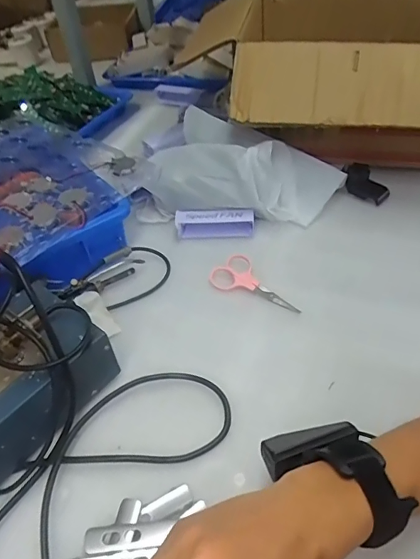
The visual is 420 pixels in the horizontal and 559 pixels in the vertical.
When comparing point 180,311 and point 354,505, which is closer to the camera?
point 354,505

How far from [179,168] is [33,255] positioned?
0.701ft

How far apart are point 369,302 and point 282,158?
8.37 inches

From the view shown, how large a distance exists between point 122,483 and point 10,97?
693 mm

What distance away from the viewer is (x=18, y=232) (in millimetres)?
476

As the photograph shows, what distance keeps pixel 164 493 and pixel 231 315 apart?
19.5 cm

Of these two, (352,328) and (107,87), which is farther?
(107,87)

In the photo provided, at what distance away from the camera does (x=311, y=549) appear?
24.4 centimetres

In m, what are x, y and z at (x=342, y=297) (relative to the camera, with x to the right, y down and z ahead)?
(0.148, 0.020, 0.500)

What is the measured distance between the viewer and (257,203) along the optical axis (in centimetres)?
56.8

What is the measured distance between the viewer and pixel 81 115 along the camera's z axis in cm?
79.2

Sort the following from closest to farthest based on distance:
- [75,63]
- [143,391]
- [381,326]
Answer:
[143,391], [381,326], [75,63]

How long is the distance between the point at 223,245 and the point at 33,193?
234 millimetres

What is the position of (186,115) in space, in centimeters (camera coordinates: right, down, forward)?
(-3.4, -23.9, 65.2)

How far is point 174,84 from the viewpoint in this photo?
83.9cm

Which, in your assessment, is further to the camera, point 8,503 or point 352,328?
point 352,328

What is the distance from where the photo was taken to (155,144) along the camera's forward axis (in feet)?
2.326

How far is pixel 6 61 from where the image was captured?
3.479 feet

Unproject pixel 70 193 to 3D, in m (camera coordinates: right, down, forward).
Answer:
(-0.160, -0.098, 0.513)

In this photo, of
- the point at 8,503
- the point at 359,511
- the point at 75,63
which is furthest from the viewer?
the point at 75,63

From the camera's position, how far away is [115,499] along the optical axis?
36.5 cm

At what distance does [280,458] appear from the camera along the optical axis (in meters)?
0.323

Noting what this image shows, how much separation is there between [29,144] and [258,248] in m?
0.350
